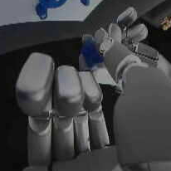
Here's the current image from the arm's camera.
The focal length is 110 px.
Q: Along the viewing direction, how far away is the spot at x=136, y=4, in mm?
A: 395 mm
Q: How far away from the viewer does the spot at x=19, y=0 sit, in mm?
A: 150 mm
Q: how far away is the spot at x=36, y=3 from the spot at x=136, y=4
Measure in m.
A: 0.40 m
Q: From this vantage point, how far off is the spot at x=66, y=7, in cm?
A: 24 cm
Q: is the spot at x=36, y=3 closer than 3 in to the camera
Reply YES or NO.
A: NO
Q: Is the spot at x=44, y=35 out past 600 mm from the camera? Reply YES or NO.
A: NO
